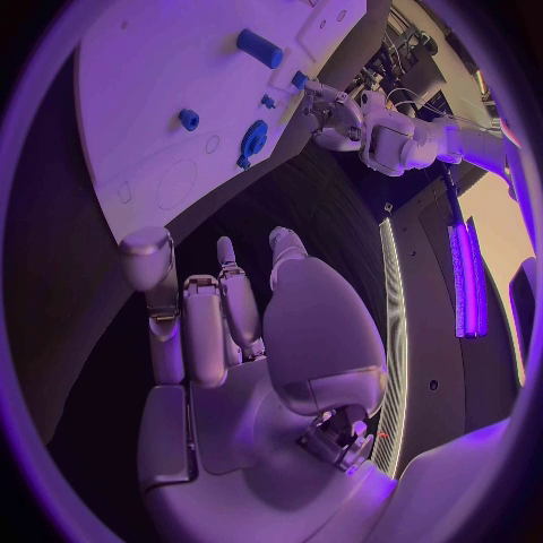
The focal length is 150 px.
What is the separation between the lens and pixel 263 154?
0.342 m

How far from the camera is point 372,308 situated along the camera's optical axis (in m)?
1.402

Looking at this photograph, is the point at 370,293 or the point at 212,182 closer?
the point at 212,182

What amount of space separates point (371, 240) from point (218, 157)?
87.96 inches

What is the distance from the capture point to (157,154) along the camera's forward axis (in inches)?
4.09

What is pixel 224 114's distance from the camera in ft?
0.459

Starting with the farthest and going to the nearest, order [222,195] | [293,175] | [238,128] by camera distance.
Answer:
[293,175] > [222,195] > [238,128]

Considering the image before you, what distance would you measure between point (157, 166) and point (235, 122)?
0.117m

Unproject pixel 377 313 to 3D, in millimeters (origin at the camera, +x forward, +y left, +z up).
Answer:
(1439, -1252, -396)

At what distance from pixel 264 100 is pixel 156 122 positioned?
0.168 metres

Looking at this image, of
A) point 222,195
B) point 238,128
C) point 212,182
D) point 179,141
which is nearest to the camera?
point 179,141

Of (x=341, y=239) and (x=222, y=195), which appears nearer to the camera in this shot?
(x=222, y=195)

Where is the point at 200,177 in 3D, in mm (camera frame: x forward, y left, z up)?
(197, 99, 111)

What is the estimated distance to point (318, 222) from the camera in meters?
1.229

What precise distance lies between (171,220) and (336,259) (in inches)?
50.21

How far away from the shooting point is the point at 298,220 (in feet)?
3.585

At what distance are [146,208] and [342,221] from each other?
166.7 centimetres

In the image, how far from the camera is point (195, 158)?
0.158 meters

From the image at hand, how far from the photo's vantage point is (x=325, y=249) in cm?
118.3

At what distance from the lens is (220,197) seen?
0.324 meters

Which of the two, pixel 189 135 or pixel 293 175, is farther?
pixel 293 175

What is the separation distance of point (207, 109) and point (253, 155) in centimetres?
20.3

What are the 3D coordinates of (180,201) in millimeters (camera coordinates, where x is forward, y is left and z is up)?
(192, 127, 80)
